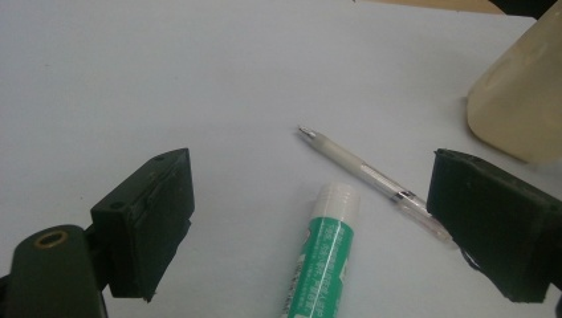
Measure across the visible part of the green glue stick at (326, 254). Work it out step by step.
Actual span ≈ 2.2 cm
Endpoints: (303, 247), (346, 260)
Span in the image = √((346 - 303)² + (260 - 247)²) = 45 px
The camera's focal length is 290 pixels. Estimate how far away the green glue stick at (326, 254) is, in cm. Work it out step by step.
Depth = focal length · actual span / span in the image = 290 · 2.2 / 45 = 14.2 cm
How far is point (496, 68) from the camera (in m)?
0.260
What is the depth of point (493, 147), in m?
0.266
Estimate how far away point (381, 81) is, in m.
0.284
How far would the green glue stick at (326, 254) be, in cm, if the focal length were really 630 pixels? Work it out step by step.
Depth = focal length · actual span / span in the image = 630 · 2.2 / 45 = 30.8 cm
